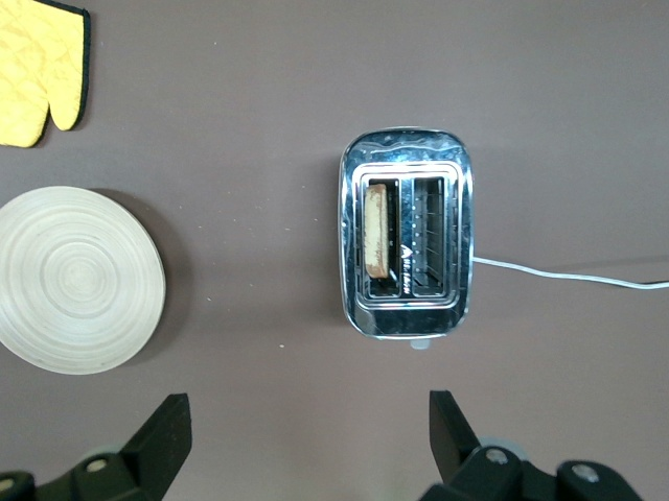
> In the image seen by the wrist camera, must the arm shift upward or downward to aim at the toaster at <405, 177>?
Up
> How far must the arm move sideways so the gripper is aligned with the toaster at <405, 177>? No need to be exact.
9 centimetres right
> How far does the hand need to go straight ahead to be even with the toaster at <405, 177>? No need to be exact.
Roughly 31 centimetres
